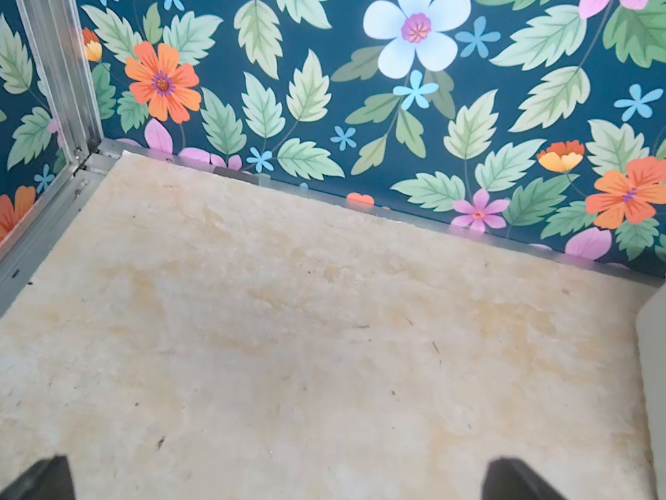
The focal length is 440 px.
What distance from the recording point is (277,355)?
0.370m

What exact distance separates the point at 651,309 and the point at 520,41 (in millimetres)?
255

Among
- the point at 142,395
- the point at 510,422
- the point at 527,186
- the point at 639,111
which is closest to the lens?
the point at 142,395

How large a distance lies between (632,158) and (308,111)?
0.309 m

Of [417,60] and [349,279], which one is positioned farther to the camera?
[349,279]

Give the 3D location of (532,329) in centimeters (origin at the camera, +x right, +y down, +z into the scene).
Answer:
(18.3, 6.8, 43.7)

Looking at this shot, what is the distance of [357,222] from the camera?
48.2 centimetres

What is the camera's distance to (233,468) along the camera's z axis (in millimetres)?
312

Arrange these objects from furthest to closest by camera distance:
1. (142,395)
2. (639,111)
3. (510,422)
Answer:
1. (639,111)
2. (510,422)
3. (142,395)

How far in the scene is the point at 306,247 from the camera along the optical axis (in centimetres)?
44.8

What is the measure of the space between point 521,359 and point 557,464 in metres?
0.081

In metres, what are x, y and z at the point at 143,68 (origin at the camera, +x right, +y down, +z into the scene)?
(-0.202, -0.180, 0.442)

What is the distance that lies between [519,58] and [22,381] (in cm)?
46.7

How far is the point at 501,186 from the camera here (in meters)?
0.473

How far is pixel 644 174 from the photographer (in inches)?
17.63

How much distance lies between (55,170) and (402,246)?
392mm

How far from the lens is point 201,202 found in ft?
1.514

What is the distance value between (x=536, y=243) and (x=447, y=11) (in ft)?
0.871

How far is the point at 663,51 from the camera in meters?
0.372

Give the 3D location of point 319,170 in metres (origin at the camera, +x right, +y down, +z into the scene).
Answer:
(-0.018, -0.084, 0.492)

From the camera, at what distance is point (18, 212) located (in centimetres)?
43.8

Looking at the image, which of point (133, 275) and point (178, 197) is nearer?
point (133, 275)

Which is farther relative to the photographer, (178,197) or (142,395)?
(178,197)
